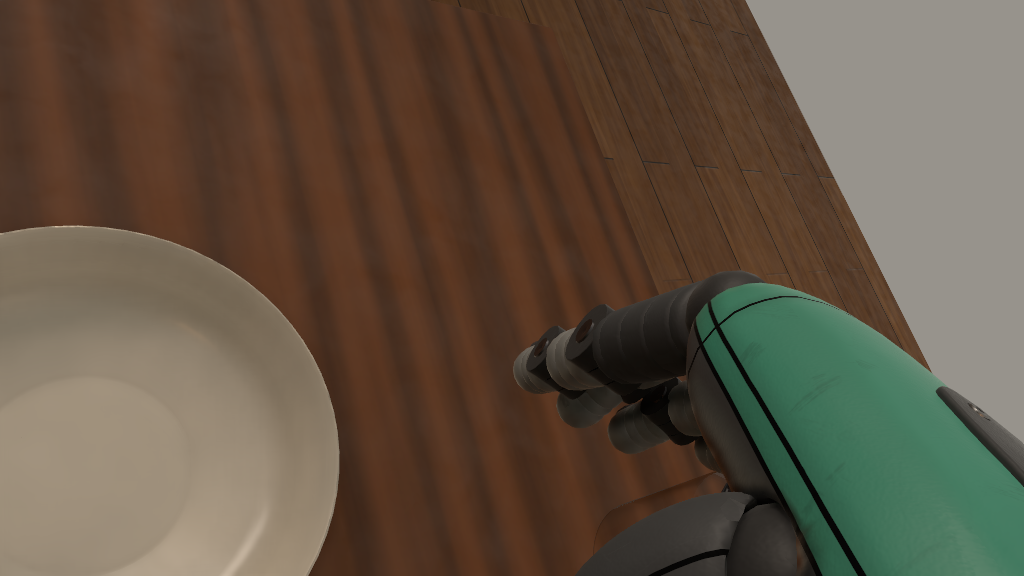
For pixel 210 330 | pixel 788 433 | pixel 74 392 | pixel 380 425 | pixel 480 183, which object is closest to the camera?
pixel 788 433

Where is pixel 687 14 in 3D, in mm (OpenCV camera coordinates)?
(625, -973, 2820)

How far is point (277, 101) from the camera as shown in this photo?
0.56m

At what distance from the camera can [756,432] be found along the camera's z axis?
4.09 inches

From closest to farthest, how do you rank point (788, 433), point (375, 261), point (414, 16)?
point (788, 433)
point (375, 261)
point (414, 16)

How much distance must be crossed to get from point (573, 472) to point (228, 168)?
0.32 metres

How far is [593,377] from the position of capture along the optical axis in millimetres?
185

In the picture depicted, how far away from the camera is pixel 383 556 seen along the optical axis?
0.46 m

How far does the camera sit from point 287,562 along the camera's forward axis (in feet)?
1.27

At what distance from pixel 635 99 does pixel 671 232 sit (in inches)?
18.09

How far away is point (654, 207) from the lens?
2174 millimetres

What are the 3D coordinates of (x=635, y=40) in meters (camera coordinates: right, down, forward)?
(0.393, -0.787, 2.520)

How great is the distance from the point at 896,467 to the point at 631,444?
0.14 meters

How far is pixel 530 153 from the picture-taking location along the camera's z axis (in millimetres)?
703

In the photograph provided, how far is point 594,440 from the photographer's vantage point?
1.958 feet

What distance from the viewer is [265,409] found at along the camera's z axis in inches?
17.18

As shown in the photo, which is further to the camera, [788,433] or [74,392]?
[74,392]

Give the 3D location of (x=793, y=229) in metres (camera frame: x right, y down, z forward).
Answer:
(0.916, -0.190, 2.577)

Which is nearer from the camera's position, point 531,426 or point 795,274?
point 531,426

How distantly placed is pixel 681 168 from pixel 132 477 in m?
2.11

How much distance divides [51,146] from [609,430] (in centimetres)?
38.9

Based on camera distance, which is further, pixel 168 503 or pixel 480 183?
pixel 480 183

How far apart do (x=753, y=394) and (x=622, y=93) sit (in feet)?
7.62
